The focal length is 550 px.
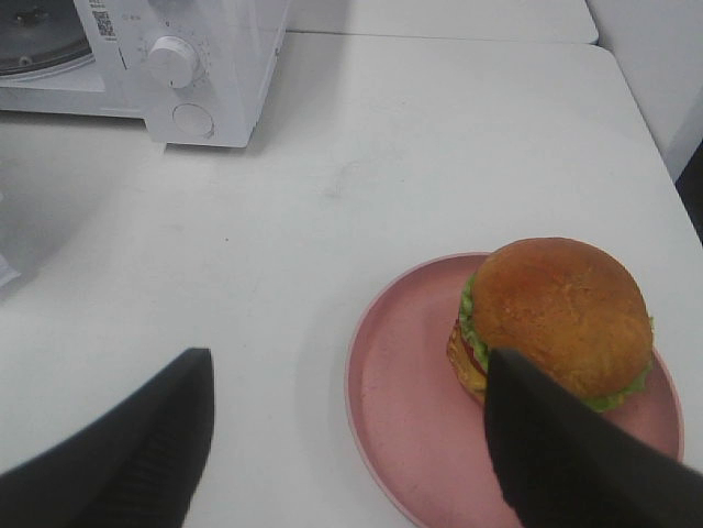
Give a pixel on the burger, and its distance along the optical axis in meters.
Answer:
[560, 314], 0.287 meters

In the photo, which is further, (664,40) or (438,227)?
(664,40)

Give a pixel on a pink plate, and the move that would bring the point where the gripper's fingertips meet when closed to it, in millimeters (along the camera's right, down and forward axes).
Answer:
(406, 418), offset (35, 80, 228)

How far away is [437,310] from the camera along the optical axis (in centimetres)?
40.3

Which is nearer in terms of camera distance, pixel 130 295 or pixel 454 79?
pixel 130 295

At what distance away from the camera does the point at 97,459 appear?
74mm

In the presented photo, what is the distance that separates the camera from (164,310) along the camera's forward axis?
1.346ft

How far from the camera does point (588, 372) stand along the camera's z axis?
0.283 m

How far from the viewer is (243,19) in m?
0.471

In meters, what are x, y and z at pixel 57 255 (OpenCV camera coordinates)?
(-0.236, 0.011, 0.445)

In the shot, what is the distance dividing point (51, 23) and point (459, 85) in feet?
1.454

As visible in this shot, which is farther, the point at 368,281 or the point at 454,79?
the point at 454,79

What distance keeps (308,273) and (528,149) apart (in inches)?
10.28

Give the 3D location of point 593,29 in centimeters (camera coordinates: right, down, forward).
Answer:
(30.6, -26.9, 70.1)

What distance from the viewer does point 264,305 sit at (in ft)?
1.359

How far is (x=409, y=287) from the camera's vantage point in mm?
403

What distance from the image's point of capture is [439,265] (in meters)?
0.411

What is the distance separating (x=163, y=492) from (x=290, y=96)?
547 millimetres

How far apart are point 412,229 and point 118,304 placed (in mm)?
240
